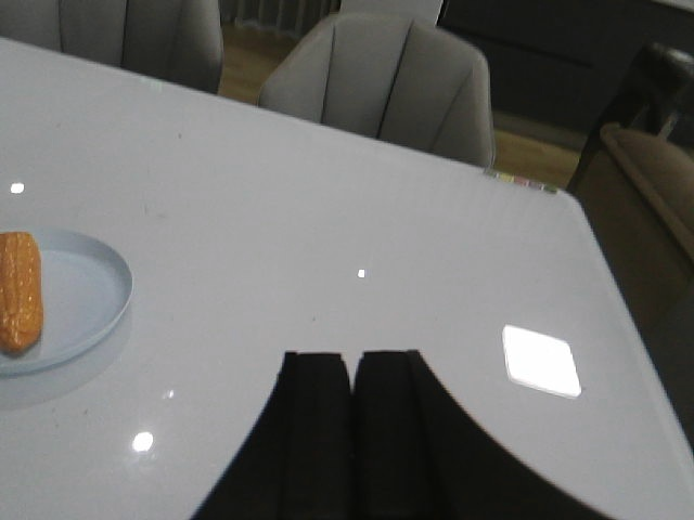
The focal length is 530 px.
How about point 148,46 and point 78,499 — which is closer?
point 78,499

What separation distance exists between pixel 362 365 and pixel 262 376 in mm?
404

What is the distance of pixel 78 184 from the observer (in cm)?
66.9

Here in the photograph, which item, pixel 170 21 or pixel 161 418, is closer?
pixel 161 418

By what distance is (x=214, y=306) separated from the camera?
548 mm

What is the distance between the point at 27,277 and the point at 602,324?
2.105 ft

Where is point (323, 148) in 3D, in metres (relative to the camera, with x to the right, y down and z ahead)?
(-0.034, -0.168, 0.910)

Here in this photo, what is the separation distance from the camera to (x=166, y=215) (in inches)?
25.94

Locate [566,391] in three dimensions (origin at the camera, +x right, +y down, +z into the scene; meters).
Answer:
(0.233, 0.151, 0.563)

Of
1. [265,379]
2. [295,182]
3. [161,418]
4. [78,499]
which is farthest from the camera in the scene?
[295,182]

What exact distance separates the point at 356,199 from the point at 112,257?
14.17 inches

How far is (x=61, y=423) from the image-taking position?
411mm

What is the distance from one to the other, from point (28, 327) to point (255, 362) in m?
0.192

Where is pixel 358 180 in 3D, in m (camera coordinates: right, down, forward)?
(0.024, -0.107, 0.847)

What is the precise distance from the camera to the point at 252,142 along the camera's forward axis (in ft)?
2.846

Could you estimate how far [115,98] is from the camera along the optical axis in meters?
0.884

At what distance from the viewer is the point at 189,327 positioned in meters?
0.517

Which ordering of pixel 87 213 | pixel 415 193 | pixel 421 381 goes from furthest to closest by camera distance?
1. pixel 415 193
2. pixel 87 213
3. pixel 421 381

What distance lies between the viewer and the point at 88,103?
0.848 m

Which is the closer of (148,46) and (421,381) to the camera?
(421,381)

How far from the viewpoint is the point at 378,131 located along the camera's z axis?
113.0 centimetres

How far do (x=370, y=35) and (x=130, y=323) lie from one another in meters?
0.794

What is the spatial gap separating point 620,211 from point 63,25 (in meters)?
1.478
